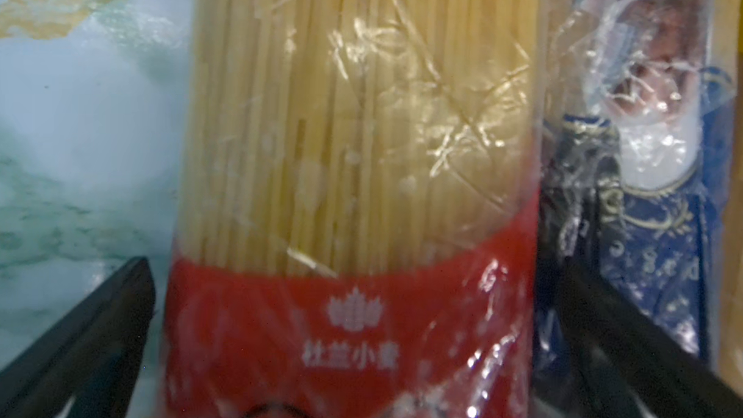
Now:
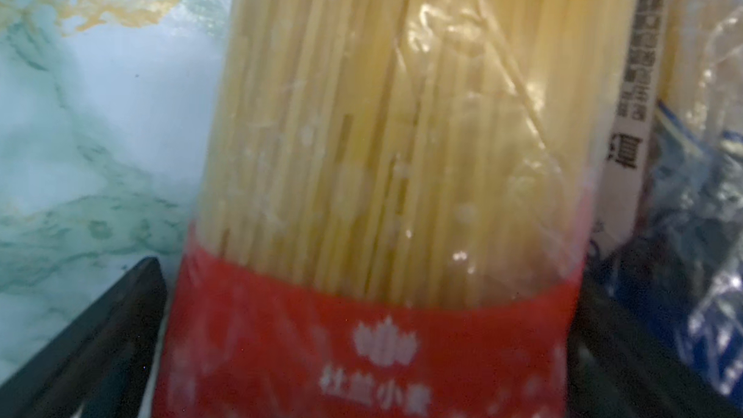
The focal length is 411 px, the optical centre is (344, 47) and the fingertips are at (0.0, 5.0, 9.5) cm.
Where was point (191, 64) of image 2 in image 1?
[102, 74]
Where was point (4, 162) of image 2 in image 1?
out of view
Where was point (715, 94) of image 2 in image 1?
[559, 84]
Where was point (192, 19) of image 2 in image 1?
[103, 30]
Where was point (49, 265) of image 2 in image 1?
out of view
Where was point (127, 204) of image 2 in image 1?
[36, 214]
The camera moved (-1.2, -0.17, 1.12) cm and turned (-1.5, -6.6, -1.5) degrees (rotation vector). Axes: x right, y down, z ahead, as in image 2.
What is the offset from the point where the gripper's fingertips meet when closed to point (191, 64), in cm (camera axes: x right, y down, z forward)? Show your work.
Match in image 1: (102, 74)
Lens distortion: small
Corrected for the turn = (102, 74) rotated by (1.5, 6.6, 1.5) degrees = (162, 57)
Disparity in x = 162 - 191 = -29 px
Pixels from centre = 162 - 344 = -182 px
Depth = (focal length * move right - pixels from centre * move ahead) / disparity = (411 * (-1.2) - (-182) * 1.12) / (-29) = (-493.2 - (-203.84)) / (-29) = -289.36 / (-29) = 10.0 cm
Right of the camera = (x - centre x) * depth / focal length = (191 - 344) * 10.0 / 411 = -3.7 cm
Down from the camera = (y - centre y) * depth / focal length = (64 - 47) * 10.0 / 411 = 0.4 cm
From the fingertips = (right, down, depth) - fingertips = (-3.7, 0.4, 10.0) - (0.0, 5.0, 9.5) = (-3.7, -4.6, 0.5) cm
Would closing now pinch that exact spot? no
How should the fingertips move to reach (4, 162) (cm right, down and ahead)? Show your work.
Match in image 1: out of view, so can't triangulate
Depth ~ 9.4 cm
Right of the camera ~ -7.9 cm
Down from the camera ~ 2.5 cm
From the fingertips = (right, down, depth) - fingertips = (-7.9, 2.5, 9.4) - (0.0, 5.0, 9.5) = (-7.9, -2.5, -0.1) cm
Would closing now pinch that exact spot? no
